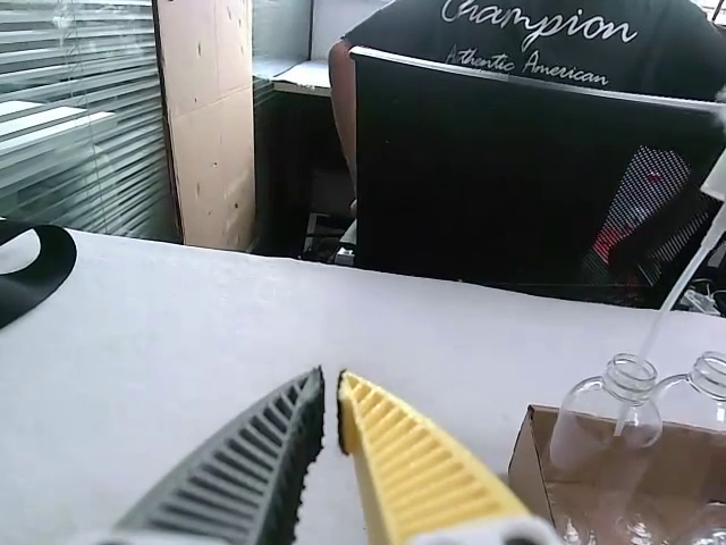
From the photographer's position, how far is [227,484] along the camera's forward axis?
8.6cm

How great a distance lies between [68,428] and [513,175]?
0.51 meters

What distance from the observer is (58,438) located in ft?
1.01

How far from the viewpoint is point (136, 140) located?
0.96m

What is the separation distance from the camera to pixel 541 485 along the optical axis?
0.26 metres

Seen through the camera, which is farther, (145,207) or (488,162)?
(145,207)

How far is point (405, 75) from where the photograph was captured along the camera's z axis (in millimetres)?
550

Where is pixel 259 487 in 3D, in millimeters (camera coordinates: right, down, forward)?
(-18, 36, 87)

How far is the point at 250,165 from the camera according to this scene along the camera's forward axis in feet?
4.75

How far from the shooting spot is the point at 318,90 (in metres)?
1.57

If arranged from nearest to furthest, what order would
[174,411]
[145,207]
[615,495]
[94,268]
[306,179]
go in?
[615,495]
[174,411]
[94,268]
[145,207]
[306,179]

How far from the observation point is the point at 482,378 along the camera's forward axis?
395 mm

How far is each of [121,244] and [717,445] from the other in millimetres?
513

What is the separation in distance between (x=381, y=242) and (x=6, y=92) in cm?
53.5

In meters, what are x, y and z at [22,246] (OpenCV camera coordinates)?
(-0.319, -0.025, 0.479)

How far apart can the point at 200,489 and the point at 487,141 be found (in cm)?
55.4

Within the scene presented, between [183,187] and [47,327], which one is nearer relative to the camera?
[47,327]
